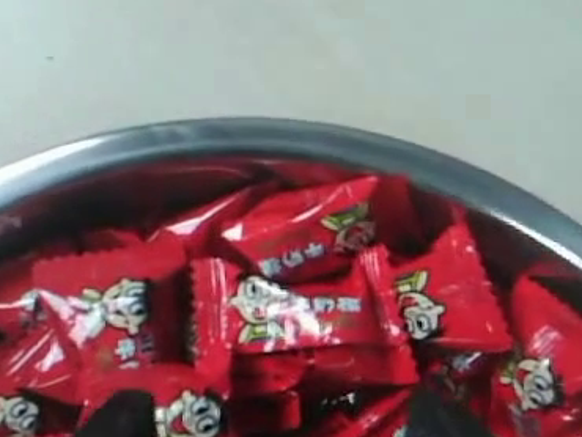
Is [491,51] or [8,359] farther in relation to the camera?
[491,51]

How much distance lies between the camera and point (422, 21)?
0.20 metres

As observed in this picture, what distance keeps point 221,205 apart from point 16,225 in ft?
0.14

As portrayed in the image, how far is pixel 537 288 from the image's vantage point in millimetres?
167

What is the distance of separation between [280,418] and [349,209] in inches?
1.91

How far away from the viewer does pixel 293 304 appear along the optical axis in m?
0.16

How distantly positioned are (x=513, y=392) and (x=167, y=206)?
0.09m

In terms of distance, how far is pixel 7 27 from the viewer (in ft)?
0.65

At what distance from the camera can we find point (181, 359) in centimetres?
16.2

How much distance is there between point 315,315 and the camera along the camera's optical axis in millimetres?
157

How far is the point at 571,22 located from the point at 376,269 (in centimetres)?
8.7

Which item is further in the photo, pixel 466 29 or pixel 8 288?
pixel 466 29

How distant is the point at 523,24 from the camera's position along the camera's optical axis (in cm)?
19.9

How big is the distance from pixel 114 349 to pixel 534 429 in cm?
9.1

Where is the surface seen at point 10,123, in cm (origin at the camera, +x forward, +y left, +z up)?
(19.5, 7.0, 2.4)

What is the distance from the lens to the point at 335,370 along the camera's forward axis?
16.0cm

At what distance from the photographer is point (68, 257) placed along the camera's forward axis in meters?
0.17

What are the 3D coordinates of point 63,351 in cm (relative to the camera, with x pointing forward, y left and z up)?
(16.6, 4.9, -2.9)

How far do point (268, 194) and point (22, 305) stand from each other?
59 millimetres

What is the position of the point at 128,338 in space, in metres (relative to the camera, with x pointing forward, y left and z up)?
(0.157, 0.033, -0.024)

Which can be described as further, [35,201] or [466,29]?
[466,29]
